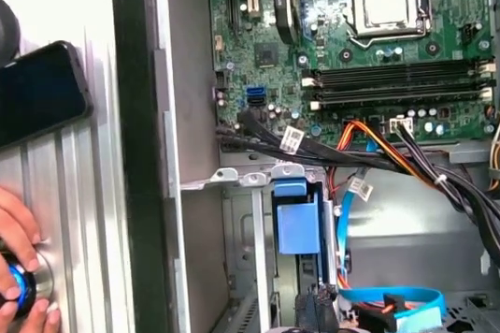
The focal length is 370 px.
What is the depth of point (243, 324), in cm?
28.3
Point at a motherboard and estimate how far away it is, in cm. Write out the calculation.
Position in the image: (338, 29)
Endpoints: (213, 40), (492, 40)
Size in pixels = 492 - 213 = 279 px
True size ≈ 24.5 cm
Depth = focal length · true size / size in pixels = 370 · 24.5 / 279 = 32.5 cm
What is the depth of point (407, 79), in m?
0.316
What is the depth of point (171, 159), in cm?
18.9
